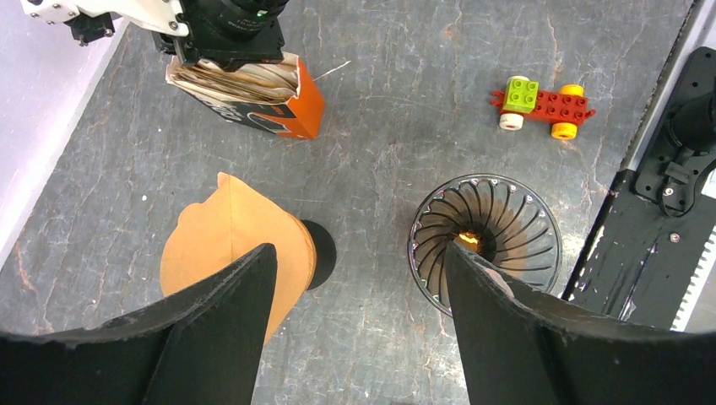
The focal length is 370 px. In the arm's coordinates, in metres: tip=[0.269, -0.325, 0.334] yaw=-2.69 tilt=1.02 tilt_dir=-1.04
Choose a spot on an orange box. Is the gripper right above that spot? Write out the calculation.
Orange box: at (290, 118)
Where the gripper would land: (393, 250)
Gap right in the image ≈ -0.106 m
Gap up in the image ≈ 0.143 m
Image right, in the arm's axes = (cos(yaw), sin(yaw)) = (cos(-2.69), sin(-2.69)) = (-0.900, -0.436)
Image up, in the arm's axes = (-sin(yaw), cos(yaw)) = (0.436, -0.900)
Move = gap right · image right + gap up · image up = -0.106 · (-0.900, -0.436) + 0.143 · (0.436, -0.900) = (0.158, -0.082) m
New position = tip + move = (0.269, -0.325) + (0.158, -0.082) = (0.427, -0.407) m
Length of the move = √(0.158² + (-0.082)²) = 0.178 m
Lined up (within 0.02 m)? 0.178 ≥ 0.02, so no
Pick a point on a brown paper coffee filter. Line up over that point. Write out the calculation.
Brown paper coffee filter: at (237, 221)
Where the gripper would land: (393, 250)
Gap right in the image ≈ -0.108 m
Gap up in the image ≈ 0.021 m
Image right, in the arm's axes = (cos(yaw), sin(yaw)) = (cos(-2.69), sin(-2.69)) = (-0.900, -0.436)
Image up, in the arm's axes = (-sin(yaw), cos(yaw)) = (0.436, -0.900)
Move = gap right · image right + gap up · image up = -0.108 · (-0.900, -0.436) + 0.021 · (0.436, -0.900) = (0.106, 0.028) m
New position = tip + move = (0.269, -0.325) + (0.106, 0.028) = (0.375, -0.297) m
Length of the move = √(0.106² + 0.028²) = 0.110 m
Lined up before the move (within 0.02 m)? 0.110 ≥ 0.02, so no
